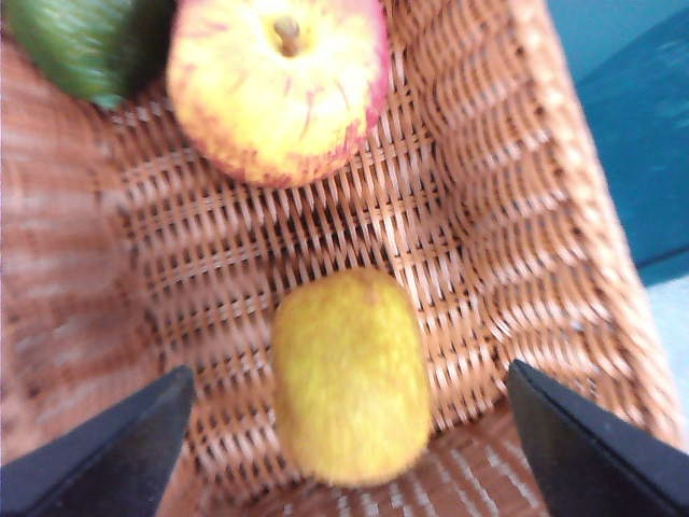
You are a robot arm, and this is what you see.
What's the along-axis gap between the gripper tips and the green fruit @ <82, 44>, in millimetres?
Approx. 67 mm
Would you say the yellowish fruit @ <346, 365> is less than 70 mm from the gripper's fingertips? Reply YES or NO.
YES
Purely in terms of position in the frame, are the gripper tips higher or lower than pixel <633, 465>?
Higher
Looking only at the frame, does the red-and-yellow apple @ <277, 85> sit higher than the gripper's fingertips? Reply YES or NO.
YES
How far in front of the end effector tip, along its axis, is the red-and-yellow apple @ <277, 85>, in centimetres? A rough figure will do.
Approx. 4 cm
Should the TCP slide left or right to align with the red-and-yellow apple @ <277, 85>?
Left
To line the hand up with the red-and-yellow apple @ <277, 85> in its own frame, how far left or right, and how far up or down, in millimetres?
Left: 22 mm; up: 68 mm
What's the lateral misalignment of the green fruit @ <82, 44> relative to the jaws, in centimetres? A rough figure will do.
Left: 9 cm
